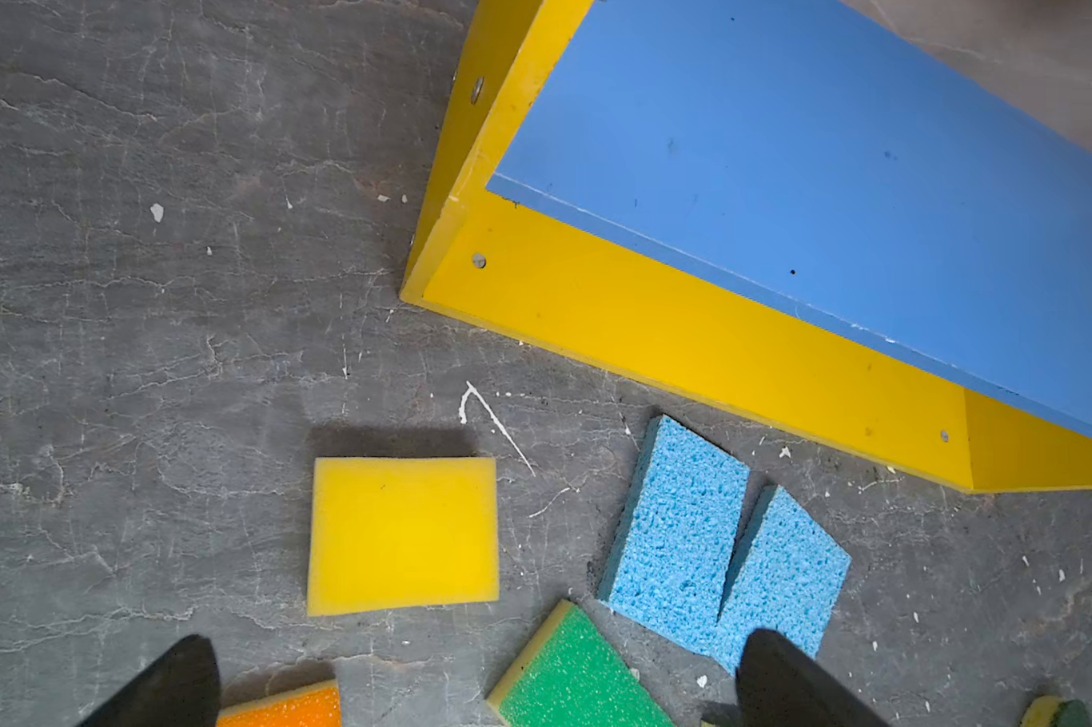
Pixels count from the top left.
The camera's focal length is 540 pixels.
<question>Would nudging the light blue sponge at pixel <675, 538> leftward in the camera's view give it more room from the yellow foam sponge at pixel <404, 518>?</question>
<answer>No.</answer>
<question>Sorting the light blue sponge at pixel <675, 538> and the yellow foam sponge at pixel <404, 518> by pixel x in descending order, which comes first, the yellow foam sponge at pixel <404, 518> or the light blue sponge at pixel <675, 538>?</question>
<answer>The light blue sponge.</answer>
